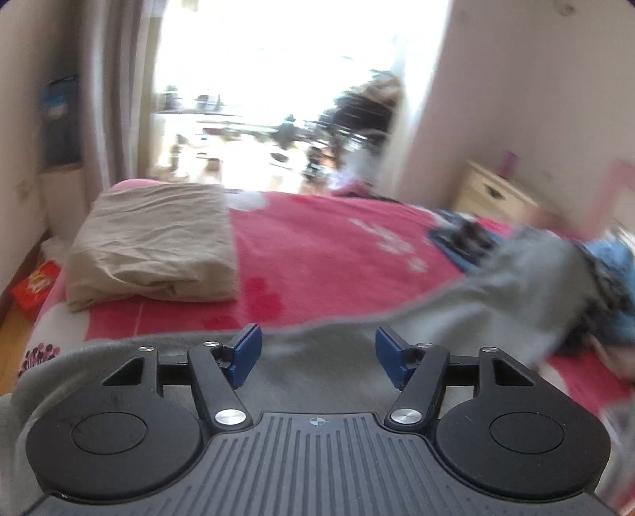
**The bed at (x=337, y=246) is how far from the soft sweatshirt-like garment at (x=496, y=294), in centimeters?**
Estimated: 30.0 cm.

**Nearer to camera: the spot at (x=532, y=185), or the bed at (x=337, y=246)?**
That would be the bed at (x=337, y=246).

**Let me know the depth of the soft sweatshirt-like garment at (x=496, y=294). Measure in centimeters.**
The depth is 46.5 cm.

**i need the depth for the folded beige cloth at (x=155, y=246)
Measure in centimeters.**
33.8 cm from the camera.

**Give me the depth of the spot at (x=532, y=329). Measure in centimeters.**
It's roughly 40.8 cm from the lens.

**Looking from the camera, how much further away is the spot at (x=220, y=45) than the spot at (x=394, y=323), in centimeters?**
Estimated 141.6 cm.

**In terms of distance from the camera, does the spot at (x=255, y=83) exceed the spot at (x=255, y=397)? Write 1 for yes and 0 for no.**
1

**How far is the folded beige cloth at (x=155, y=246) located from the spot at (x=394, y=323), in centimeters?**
About 32.0 cm apart.

